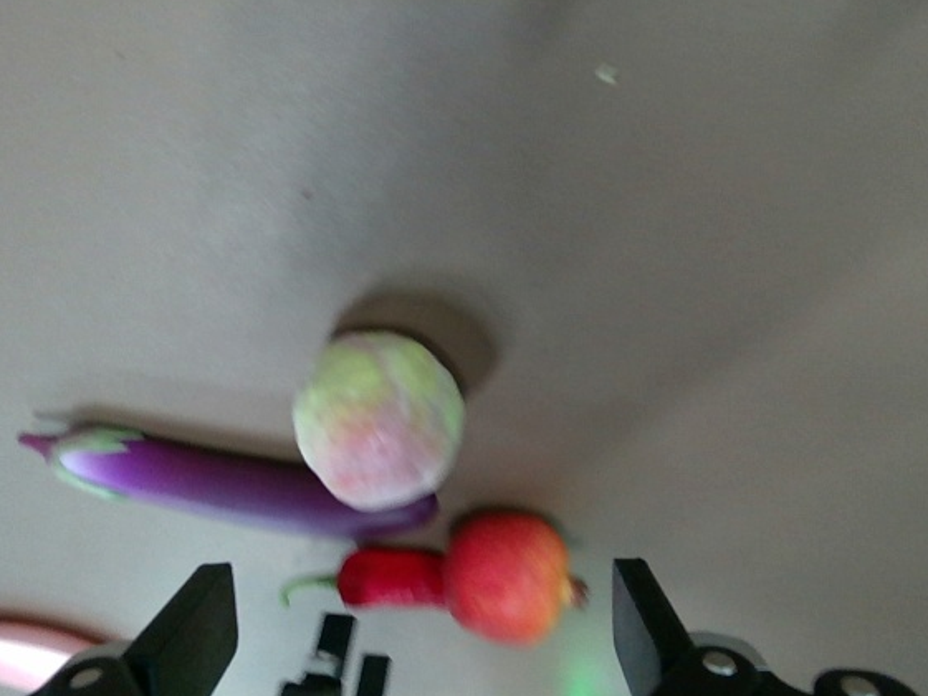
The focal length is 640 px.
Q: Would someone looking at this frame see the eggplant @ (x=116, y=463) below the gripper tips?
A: no
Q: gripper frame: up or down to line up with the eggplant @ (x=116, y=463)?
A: down
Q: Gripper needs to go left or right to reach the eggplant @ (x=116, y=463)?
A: left
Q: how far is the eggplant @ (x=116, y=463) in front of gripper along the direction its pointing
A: 0.199 m
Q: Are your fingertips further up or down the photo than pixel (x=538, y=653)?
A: up
